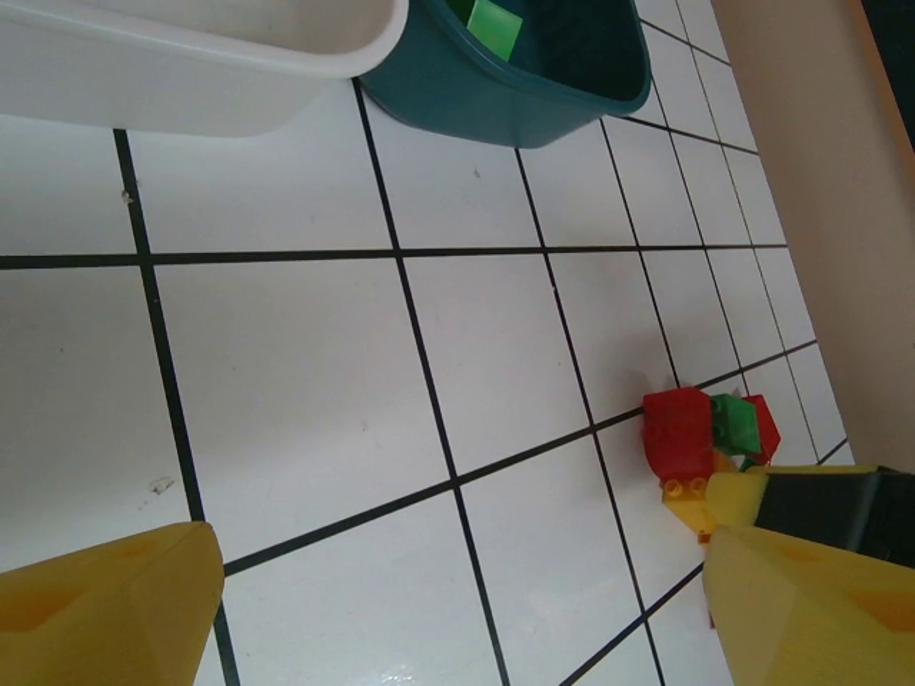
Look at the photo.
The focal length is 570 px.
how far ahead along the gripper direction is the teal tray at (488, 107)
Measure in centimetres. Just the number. 19.3
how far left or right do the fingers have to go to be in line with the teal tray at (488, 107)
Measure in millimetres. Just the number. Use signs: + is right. +12
